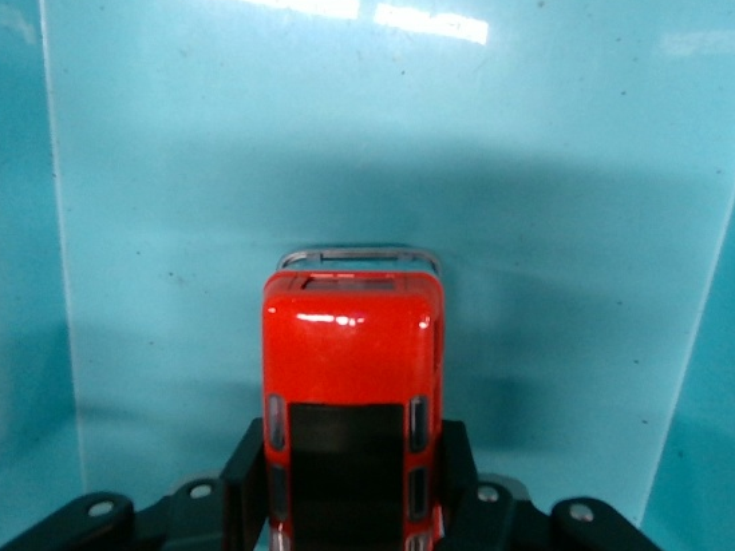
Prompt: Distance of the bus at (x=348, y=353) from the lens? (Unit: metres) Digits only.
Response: 0.121

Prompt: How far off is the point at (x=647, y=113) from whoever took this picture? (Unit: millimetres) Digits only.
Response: 153

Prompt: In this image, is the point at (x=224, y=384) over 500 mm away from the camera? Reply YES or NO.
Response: NO

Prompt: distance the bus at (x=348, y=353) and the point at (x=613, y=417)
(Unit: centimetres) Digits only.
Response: 11.7

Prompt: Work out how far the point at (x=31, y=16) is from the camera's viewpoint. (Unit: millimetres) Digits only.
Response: 152

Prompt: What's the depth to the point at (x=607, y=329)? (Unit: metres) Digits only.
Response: 0.174

